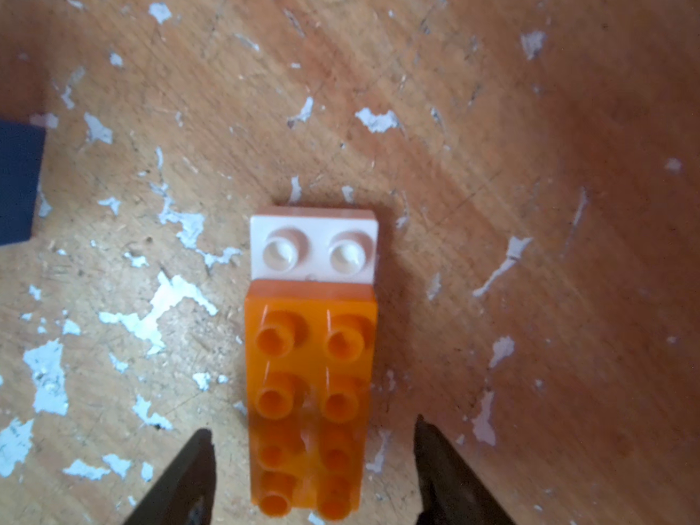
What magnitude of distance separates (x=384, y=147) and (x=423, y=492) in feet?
0.283

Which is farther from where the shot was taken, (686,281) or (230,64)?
(686,281)

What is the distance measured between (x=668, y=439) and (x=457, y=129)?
0.360 ft

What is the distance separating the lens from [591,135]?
0.104 m

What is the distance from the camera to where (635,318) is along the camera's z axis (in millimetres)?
115

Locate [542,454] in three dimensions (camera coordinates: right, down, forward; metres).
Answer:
(0.059, 0.055, 0.121)

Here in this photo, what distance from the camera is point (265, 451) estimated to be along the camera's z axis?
94 mm

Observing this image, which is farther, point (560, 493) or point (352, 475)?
point (560, 493)

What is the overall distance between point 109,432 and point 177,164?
8.2 cm

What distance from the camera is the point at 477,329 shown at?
0.367 feet

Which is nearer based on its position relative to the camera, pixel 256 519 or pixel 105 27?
pixel 105 27

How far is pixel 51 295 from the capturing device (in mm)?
101

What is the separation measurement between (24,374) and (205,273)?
0.216 feet

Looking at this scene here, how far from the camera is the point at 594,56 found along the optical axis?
10.0 centimetres

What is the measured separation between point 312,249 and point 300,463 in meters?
0.053

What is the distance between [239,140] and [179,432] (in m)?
0.086

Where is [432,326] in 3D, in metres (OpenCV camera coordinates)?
(0.024, 0.017, 0.111)

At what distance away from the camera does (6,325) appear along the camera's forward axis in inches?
3.99

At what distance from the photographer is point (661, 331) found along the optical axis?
0.381 ft

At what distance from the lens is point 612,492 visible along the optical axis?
0.409 feet

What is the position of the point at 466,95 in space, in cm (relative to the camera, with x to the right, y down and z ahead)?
(3.1, -4.3, 9.9)
